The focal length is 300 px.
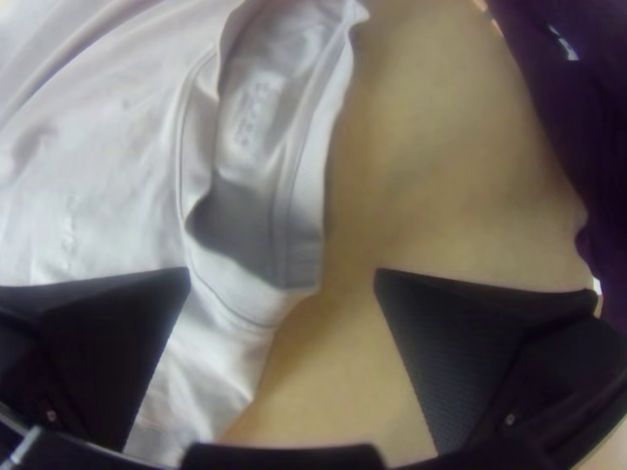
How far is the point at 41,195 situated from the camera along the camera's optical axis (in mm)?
152

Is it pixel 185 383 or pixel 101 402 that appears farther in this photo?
pixel 185 383

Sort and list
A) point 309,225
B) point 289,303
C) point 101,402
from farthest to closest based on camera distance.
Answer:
point 309,225
point 289,303
point 101,402

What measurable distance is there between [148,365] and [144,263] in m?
0.094

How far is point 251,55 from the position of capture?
152mm

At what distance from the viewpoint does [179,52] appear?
15.3 cm

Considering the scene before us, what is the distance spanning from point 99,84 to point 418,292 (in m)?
0.230

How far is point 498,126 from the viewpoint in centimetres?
15.3

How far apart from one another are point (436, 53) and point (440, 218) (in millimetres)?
105

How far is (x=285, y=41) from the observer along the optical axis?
15.3 cm

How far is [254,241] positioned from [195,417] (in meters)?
0.121

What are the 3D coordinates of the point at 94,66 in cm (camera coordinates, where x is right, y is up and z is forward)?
(-16.4, 12.4, 15.3)

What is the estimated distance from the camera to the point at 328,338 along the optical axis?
15.3cm

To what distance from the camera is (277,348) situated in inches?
6.03

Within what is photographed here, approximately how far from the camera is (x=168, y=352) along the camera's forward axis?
150mm

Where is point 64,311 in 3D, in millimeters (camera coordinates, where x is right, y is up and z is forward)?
(-48, -17, 43)

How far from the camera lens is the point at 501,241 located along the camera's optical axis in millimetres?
153

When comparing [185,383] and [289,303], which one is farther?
[185,383]

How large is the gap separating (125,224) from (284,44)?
5.70 inches

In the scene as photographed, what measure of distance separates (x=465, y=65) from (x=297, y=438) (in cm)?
25.5

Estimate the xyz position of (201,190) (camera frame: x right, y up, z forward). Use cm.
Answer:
(-5.9, 2.3, 14.8)

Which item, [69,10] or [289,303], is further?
[69,10]

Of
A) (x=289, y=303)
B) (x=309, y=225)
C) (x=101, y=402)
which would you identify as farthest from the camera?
(x=309, y=225)
